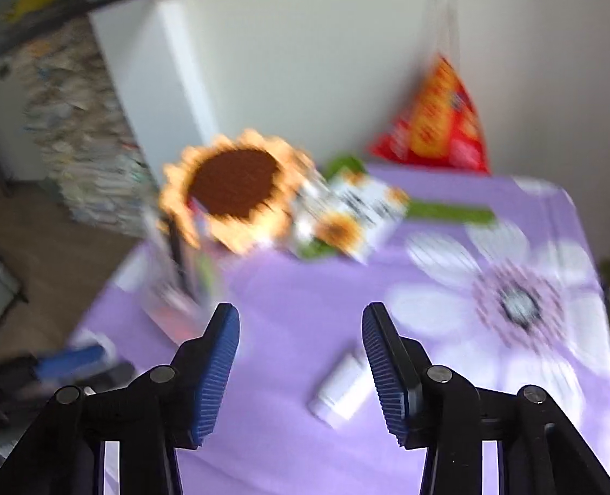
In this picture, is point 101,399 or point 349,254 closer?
point 101,399

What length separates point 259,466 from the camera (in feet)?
0.728

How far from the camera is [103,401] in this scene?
0.216 feet

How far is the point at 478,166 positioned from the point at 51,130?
4.897ft

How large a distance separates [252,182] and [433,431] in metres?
0.364

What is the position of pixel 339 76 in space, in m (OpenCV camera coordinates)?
(0.066, -0.325, 0.574)

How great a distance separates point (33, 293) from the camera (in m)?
1.168

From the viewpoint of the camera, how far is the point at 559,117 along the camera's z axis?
1.525 ft

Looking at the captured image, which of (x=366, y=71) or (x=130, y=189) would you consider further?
(x=130, y=189)

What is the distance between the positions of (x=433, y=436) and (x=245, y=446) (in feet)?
0.730

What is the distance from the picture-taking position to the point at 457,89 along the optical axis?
44.1 centimetres

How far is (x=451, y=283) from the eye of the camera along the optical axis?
31.1cm

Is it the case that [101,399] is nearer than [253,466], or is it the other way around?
[101,399]

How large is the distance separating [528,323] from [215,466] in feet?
1.001

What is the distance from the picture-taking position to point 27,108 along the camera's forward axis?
0.976m

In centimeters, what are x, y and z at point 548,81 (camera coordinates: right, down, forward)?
(44.5, -29.0, 42.9)

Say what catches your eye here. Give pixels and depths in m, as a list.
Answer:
- cup (176, 287): 0.268 m

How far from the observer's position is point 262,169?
0.408 meters
